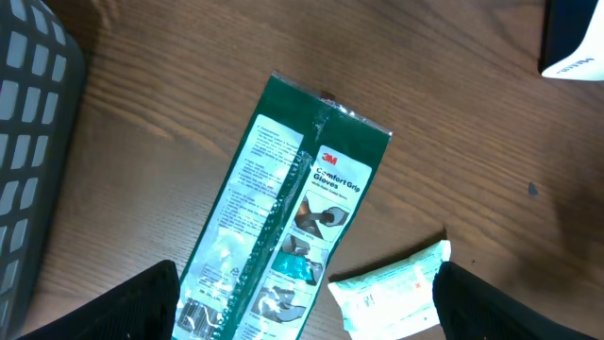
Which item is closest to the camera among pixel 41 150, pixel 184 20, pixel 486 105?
pixel 41 150

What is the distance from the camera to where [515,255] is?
34.2 centimetres

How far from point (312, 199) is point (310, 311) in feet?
0.38

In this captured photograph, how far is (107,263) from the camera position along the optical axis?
1.021ft

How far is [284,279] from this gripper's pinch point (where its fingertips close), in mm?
222

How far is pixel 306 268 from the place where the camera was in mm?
305

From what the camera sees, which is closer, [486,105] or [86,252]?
[86,252]

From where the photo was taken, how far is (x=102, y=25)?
300 mm

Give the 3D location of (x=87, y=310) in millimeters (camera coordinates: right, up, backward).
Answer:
(-46, -30, -65)

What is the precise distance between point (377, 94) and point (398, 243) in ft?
0.53

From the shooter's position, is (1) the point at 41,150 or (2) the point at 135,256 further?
(2) the point at 135,256

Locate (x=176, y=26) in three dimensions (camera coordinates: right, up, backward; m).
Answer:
(-0.128, 0.144, -0.305)

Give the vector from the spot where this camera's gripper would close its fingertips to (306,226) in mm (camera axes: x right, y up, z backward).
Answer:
(3, -21, -209)

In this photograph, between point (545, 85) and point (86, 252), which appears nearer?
point (86, 252)

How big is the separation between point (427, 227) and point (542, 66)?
215mm

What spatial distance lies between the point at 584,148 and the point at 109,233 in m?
0.53

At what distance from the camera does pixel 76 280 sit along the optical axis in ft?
1.02

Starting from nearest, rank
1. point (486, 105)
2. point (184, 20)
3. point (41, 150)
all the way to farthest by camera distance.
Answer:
1. point (41, 150)
2. point (184, 20)
3. point (486, 105)

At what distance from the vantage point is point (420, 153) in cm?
32.9

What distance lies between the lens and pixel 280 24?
1.026ft

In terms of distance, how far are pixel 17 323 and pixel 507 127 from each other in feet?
1.76

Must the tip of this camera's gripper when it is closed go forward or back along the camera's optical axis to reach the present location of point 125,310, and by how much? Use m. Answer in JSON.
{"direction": "back", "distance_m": 0.023}

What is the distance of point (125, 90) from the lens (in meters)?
0.30

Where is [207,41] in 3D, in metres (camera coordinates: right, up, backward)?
(-0.098, 0.131, -0.308)

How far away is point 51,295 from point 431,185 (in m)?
0.41

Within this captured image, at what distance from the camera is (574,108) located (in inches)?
13.36

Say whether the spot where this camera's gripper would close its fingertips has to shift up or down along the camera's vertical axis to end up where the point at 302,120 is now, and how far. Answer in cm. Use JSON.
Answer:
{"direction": "up", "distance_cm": 8.4}
